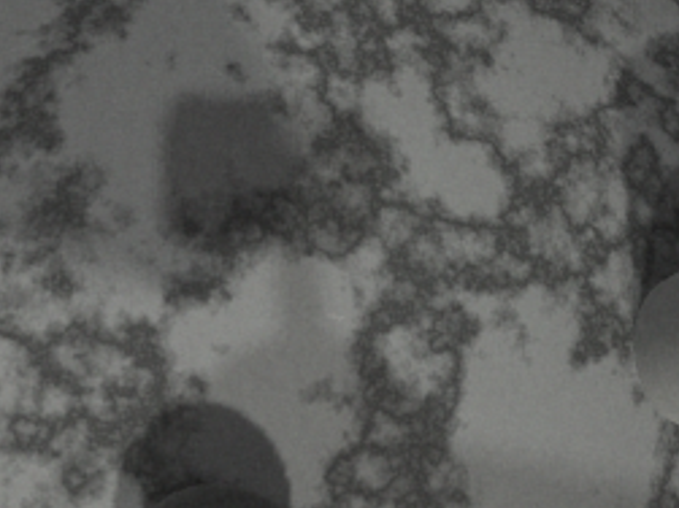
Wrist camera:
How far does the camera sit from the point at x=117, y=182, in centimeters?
26.0 centimeters
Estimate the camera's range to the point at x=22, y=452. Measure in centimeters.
22.8 centimeters
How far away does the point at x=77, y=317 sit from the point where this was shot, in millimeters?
244 millimeters
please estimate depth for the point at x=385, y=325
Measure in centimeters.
27.0 centimeters
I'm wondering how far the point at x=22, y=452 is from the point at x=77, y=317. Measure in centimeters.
4.9 centimeters
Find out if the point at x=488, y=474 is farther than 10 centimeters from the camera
Yep
